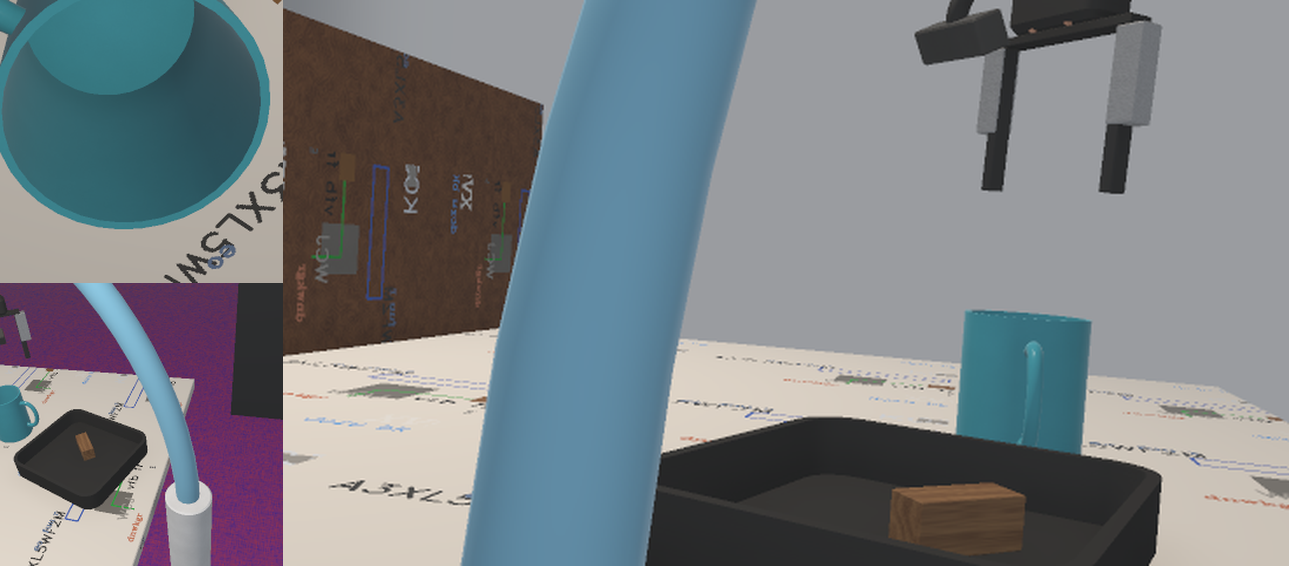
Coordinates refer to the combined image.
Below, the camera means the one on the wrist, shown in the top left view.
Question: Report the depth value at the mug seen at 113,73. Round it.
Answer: 29 centimetres

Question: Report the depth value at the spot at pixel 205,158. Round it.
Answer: 22 centimetres

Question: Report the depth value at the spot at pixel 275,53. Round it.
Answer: 30 centimetres

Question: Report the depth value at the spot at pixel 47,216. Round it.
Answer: 33 centimetres

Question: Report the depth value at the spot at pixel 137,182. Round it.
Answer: 23 centimetres

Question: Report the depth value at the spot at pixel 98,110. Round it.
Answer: 28 centimetres

